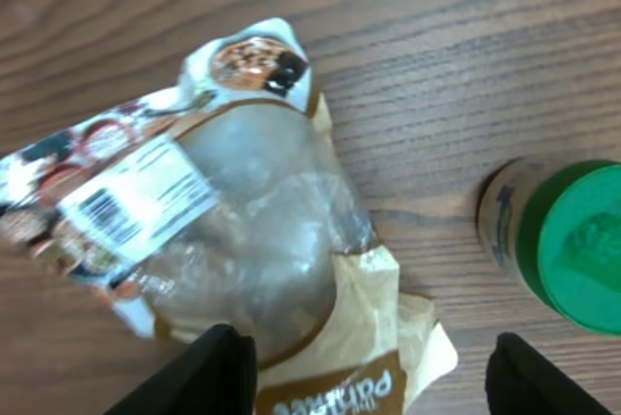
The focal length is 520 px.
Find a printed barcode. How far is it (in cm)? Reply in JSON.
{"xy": [102, 209], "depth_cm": 21.0}
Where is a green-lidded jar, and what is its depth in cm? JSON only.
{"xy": [590, 226], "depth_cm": 19.1}
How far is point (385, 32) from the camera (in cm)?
26.5
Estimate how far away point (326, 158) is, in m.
0.24
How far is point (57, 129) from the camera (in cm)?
25.8
